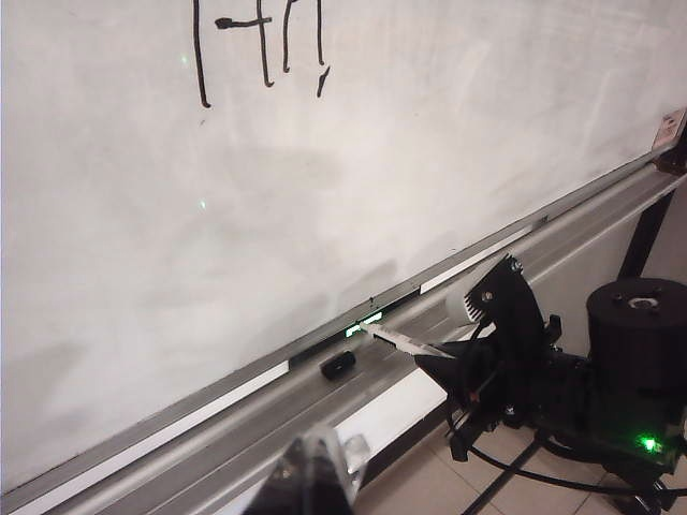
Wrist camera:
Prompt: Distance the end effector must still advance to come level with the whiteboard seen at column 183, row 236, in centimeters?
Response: 21.9 cm from the fingertips.

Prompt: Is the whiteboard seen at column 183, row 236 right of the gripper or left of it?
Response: I'd say left.

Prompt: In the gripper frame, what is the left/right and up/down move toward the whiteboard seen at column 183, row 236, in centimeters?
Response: Shift 10.3 cm left and 6.2 cm down.

